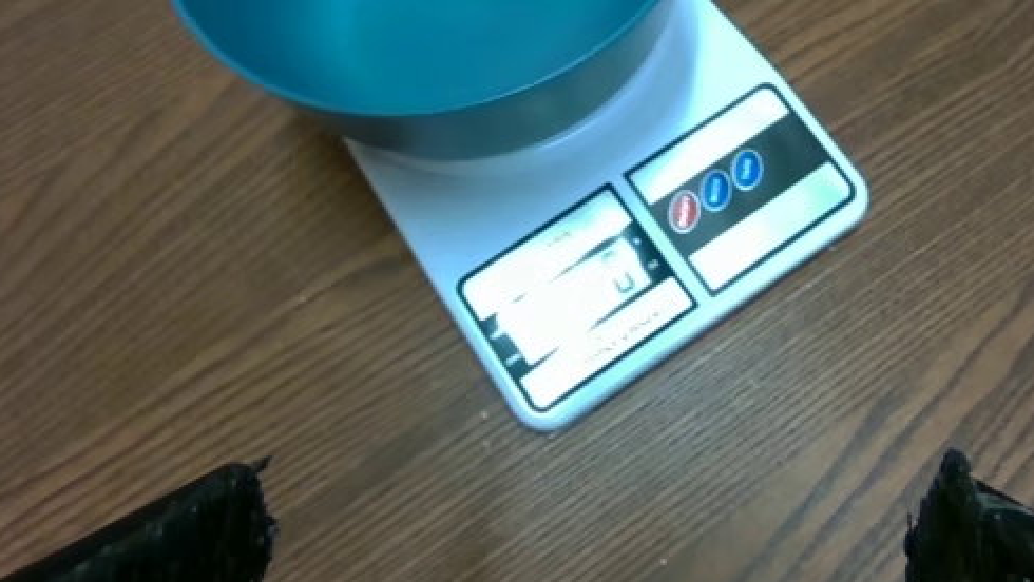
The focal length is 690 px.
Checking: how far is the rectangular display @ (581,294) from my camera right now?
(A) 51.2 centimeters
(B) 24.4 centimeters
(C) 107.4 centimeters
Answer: (B)
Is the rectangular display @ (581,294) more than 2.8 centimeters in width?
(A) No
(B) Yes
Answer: (B)
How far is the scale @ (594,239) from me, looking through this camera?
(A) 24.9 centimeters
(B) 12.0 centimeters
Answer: (A)
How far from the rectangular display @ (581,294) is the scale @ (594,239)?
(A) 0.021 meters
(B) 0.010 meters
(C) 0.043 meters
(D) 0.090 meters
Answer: (A)
